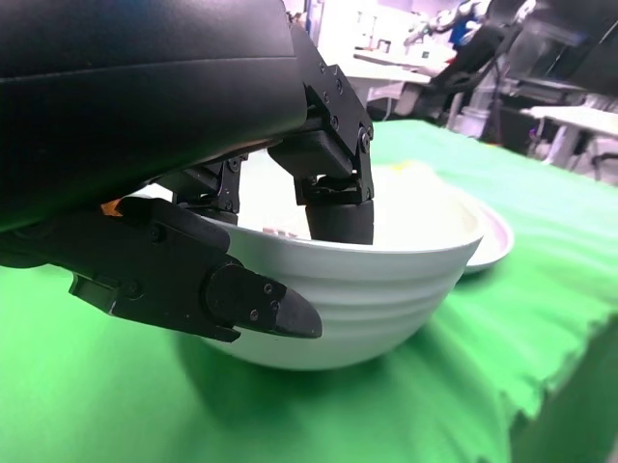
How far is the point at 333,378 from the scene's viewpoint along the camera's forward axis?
0.766 ft

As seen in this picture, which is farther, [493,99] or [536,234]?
[493,99]

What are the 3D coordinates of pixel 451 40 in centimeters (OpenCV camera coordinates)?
(96.0, -135.5, 265.8)

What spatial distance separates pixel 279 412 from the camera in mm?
209

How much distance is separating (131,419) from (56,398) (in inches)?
1.65

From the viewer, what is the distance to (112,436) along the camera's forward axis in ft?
0.602

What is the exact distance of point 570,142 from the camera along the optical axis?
1.718 m

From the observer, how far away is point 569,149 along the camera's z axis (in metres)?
1.741

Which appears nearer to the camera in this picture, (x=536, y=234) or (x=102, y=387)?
(x=102, y=387)

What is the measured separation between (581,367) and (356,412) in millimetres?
186

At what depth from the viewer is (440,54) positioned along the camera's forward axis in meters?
2.758

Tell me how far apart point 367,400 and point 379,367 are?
0.091 feet

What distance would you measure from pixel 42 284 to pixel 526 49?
147.08 inches

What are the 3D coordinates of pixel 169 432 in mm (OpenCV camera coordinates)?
(-74, 101, 190)

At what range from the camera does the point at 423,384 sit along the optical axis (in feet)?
0.787

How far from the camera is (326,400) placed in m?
0.220

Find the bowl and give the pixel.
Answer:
(376, 308)

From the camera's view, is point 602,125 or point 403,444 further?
point 602,125
